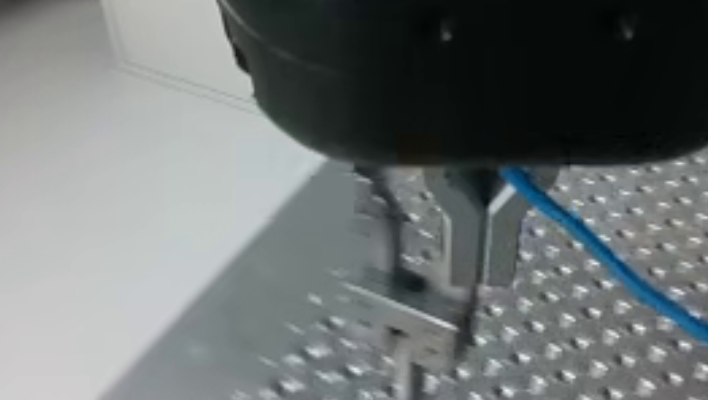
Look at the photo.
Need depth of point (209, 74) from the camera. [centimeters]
164.6 cm
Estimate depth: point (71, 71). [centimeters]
177.5 cm
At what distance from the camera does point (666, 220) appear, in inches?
16.3 in
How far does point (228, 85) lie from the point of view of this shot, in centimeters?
163.8 cm
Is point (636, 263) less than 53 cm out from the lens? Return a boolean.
true
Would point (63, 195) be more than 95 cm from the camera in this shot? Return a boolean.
true
